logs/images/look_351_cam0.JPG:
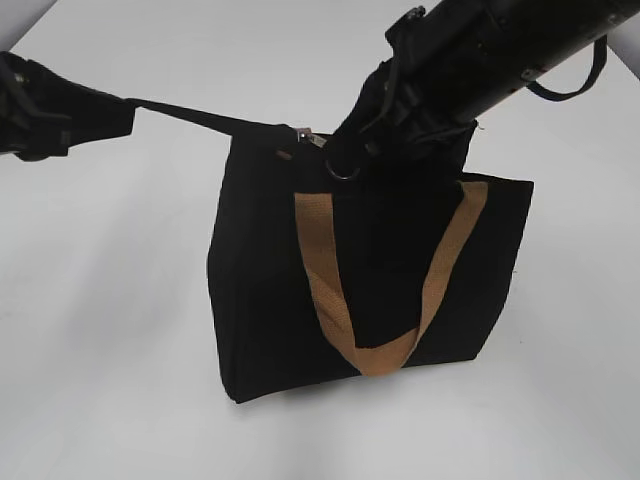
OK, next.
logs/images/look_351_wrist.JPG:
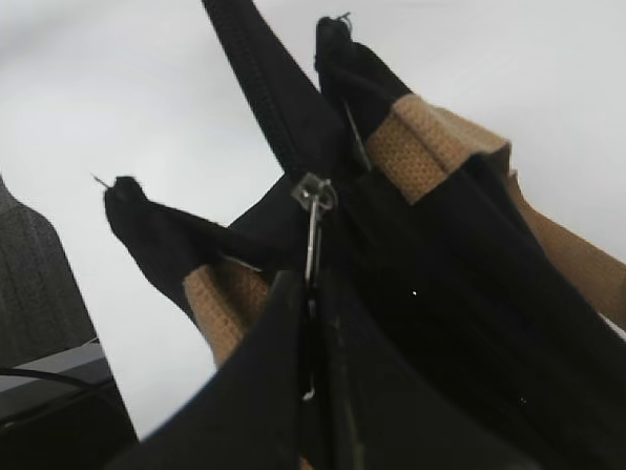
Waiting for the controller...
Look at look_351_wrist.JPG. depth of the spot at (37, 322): 119.7 centimetres.
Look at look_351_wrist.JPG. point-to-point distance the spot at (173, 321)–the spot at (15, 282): 108.1 centimetres.
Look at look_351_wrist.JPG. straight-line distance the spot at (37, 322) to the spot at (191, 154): 102.5 centimetres.
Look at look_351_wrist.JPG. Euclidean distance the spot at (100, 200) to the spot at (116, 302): 7.6 centimetres.
